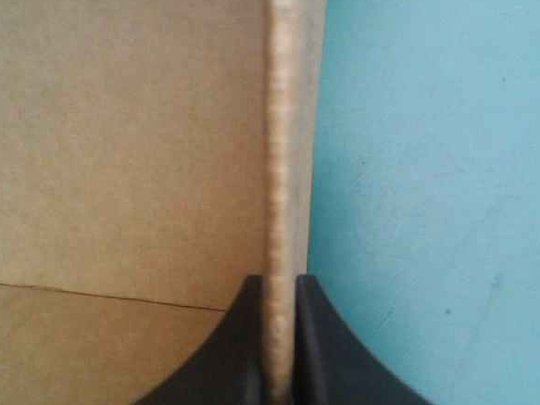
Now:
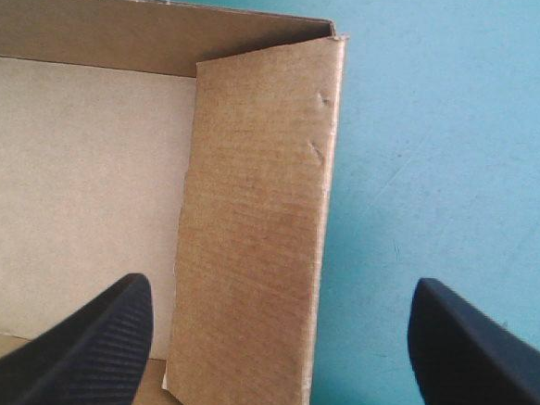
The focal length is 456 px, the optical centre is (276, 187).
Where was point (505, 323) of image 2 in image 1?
[448, 310]
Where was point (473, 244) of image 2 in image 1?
[422, 239]
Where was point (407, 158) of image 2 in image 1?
[369, 164]
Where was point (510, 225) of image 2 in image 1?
[454, 225]
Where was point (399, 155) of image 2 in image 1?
[363, 162]
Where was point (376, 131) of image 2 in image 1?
[346, 142]
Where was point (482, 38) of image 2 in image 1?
[434, 75]
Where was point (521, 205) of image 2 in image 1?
[464, 209]
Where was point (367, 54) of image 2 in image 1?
[342, 83]
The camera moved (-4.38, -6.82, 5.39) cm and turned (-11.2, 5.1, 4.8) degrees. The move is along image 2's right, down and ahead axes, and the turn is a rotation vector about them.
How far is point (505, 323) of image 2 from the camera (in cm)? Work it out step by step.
In image 1: (448, 310)
Lens distortion: small
Without the rotation = (448, 310) rotated by (11.2, -5.1, -4.8) degrees = (404, 204)
Parallax in y = 204 - 323 = -119 px
Pixels from centre = 204 - 187 = 17 px
Depth = (focal length × move down - pixels from centre × move ahead) / parallax = (456 × (-6.82) - 17 × 5.39) / (-119) = (-3109.92 - 91.63) / (-119) = -3201.55 / (-119) = 26.9 cm
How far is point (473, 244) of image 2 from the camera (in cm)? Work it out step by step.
In image 1: (422, 239)
Lens distortion: small
Without the rotation = (422, 239) rotated by (11.2, -5.1, -4.8) degrees = (378, 139)
Parallax in y = 139 - 244 = -105 px
Pixels from centre = 139 - 187 = -48 px
Depth = (focal length × move down - pixels from centre × move ahead) / parallax = (456 × (-6.82) - (-48) × 5.39) / (-105) = (-3109.92 - (-258.72)) / (-105) = -2851.2 / (-105) = 27.2 cm
